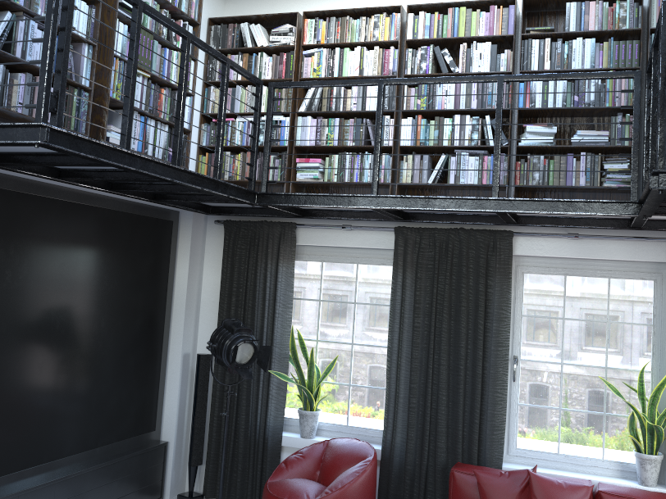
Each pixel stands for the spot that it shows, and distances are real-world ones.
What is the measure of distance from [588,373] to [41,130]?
13.8ft

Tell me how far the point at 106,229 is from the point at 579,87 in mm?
3638

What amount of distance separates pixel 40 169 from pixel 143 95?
945 mm

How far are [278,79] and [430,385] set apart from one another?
110 inches

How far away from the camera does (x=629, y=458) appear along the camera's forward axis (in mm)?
5382

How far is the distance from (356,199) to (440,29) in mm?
1630

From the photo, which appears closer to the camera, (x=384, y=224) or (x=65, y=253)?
(x=65, y=253)

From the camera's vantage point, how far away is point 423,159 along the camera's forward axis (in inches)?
221

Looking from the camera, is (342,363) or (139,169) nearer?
(139,169)

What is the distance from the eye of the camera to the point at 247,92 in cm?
620

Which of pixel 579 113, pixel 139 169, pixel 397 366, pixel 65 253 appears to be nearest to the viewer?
pixel 139 169

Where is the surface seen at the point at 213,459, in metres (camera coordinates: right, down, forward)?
(-1.01, 1.77, 6.23)

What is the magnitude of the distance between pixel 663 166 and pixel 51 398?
4033 mm

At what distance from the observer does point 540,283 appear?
567 centimetres

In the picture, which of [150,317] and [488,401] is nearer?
[488,401]

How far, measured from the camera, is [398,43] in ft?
19.0

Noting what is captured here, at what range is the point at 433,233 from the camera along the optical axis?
5737mm

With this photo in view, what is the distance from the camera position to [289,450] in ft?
20.1

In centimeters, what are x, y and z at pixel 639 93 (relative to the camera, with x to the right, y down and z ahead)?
(192, -98, 450)

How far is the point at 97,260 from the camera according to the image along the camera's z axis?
17.4 ft

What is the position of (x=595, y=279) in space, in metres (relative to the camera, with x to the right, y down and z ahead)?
(2.00, 0.23, 5.54)

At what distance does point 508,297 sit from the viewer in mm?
5533

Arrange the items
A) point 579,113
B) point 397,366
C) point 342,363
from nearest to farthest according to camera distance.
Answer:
1. point 579,113
2. point 397,366
3. point 342,363
